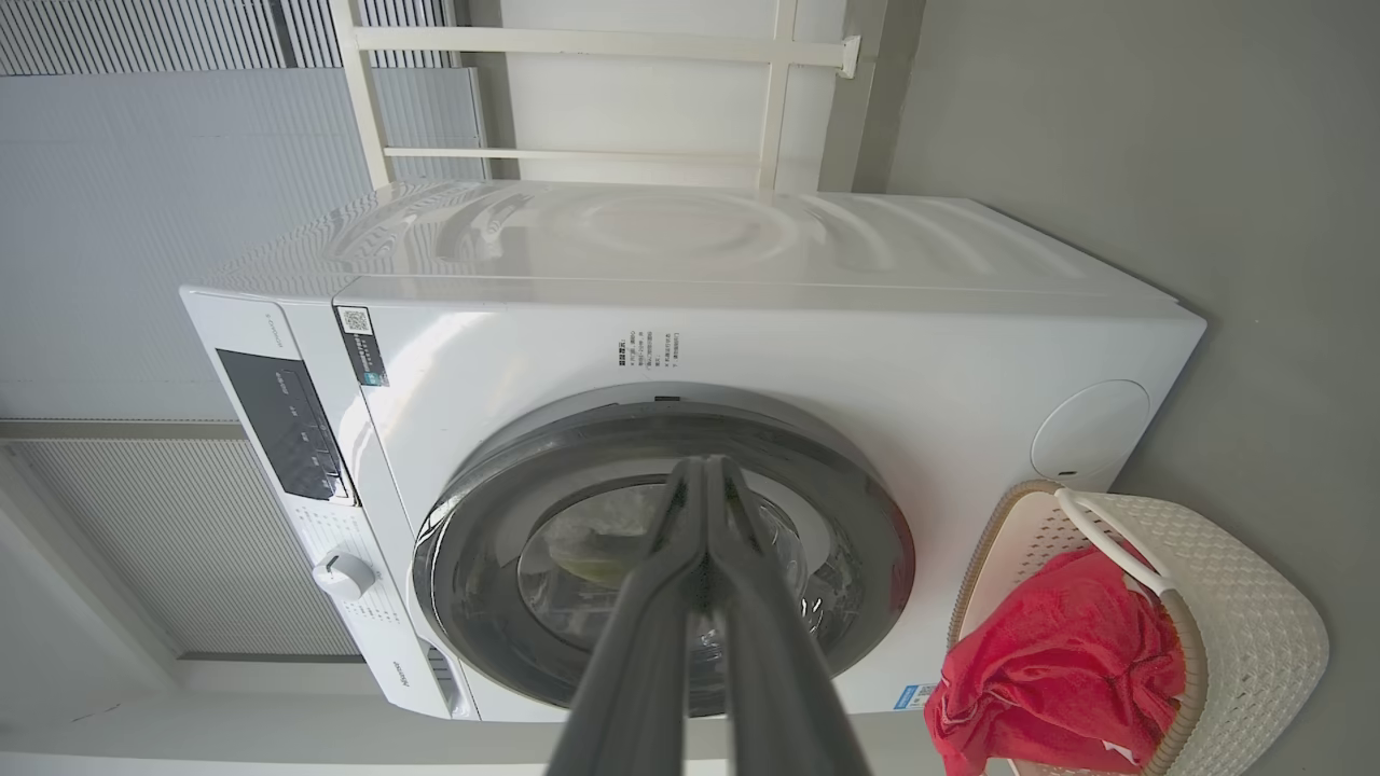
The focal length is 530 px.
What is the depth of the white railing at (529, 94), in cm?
85.8
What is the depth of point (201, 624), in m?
1.564
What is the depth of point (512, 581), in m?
0.490
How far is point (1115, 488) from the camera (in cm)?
47.7
